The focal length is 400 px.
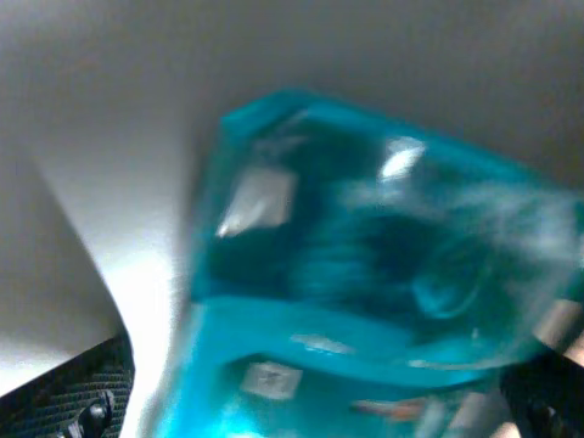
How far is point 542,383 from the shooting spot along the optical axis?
0.074 metres

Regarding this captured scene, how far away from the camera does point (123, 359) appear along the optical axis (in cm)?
9.7

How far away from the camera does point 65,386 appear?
0.076 metres

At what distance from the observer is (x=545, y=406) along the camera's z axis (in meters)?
0.072

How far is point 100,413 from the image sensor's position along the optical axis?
89 mm

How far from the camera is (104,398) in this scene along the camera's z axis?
0.294 ft

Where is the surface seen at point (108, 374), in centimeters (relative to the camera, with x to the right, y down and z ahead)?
(-4.1, 3.5, 9.1)

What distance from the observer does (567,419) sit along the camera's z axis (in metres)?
0.066

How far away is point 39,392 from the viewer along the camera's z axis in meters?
0.070

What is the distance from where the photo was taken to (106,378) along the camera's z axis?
3.53 inches
